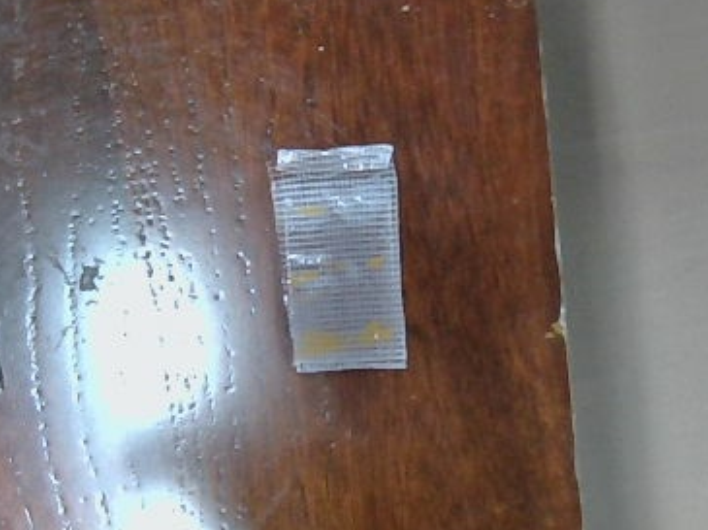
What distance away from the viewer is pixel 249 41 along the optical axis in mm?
246

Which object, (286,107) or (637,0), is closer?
(286,107)

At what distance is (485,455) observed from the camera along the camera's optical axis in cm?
25.7

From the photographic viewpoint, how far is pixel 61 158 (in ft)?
0.822

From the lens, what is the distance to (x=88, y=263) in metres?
0.254

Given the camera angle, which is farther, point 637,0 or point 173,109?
point 637,0

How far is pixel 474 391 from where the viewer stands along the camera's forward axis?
254 millimetres

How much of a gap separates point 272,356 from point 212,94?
74 mm

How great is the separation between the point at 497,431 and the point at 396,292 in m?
0.049

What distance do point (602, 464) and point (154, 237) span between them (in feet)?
1.011

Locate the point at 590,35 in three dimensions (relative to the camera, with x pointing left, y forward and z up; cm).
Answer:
(-11.2, 43.9, 10.9)

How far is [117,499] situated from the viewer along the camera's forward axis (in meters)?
0.262

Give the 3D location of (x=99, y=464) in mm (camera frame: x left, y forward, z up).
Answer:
(74, 260, -58)

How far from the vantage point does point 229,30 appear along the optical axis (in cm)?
24.6

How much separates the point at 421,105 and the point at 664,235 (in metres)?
0.249

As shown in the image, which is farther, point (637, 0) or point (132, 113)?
point (637, 0)

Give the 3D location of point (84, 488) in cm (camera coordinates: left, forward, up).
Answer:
(7.9, 26.1, -6.5)

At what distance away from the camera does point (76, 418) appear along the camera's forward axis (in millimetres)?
259

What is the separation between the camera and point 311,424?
0.257 m

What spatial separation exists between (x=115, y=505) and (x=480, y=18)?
171 mm

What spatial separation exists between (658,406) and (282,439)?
275 mm
